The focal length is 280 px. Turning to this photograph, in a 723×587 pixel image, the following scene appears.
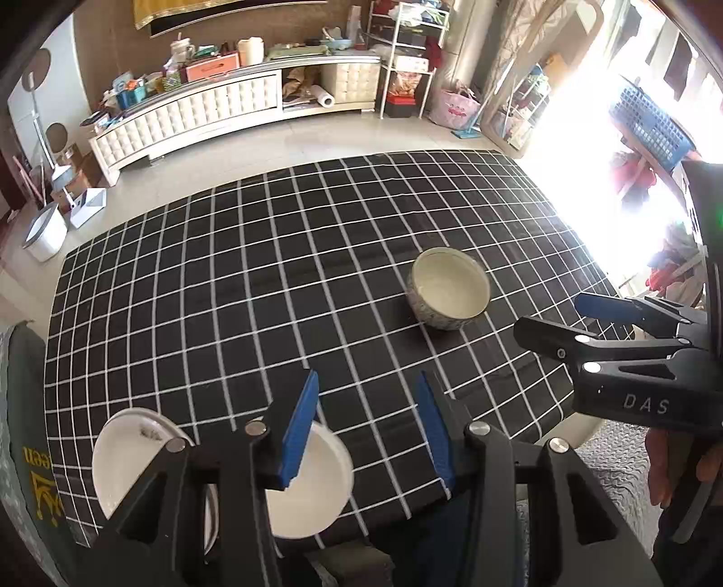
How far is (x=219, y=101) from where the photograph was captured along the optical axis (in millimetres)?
1005

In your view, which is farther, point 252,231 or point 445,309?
point 252,231

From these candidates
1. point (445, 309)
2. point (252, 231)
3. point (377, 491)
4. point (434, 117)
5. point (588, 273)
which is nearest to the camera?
point (377, 491)

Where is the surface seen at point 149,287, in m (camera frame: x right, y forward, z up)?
(-0.322, 0.321, 0.023)

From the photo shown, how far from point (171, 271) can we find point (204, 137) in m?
1.327

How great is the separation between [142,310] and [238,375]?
0.624 feet

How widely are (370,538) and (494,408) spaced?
0.214 m

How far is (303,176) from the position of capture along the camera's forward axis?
18.00 inches

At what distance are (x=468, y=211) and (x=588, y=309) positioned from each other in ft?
1.147

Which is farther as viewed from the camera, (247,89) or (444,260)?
(247,89)

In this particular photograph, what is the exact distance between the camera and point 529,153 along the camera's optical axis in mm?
1421

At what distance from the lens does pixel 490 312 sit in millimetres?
367

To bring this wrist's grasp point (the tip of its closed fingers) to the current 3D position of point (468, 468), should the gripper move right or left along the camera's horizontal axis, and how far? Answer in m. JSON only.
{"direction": "right", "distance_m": 0.029}

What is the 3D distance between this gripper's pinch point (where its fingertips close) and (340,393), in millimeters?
179

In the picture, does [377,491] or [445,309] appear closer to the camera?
[377,491]

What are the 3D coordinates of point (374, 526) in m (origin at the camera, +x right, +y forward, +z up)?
(0.009, 0.224, -0.239)

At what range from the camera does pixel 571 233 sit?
0.496 meters

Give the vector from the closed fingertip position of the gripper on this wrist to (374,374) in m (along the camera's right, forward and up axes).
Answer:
(0.010, 0.179, -0.047)

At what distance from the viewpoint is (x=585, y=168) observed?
1139 millimetres

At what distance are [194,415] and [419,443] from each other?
25.9cm

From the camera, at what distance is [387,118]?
1.457 m

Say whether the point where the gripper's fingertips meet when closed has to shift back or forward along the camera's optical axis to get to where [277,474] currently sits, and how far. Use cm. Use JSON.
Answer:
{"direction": "back", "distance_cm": 6.9}

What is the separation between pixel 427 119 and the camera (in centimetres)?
153.1

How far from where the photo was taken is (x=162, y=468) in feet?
0.169

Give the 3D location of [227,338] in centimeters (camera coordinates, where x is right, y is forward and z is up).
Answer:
(-16.8, 30.7, -4.4)

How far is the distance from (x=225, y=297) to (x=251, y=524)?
334 millimetres

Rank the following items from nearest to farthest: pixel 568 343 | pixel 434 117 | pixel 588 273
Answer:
pixel 568 343 → pixel 588 273 → pixel 434 117
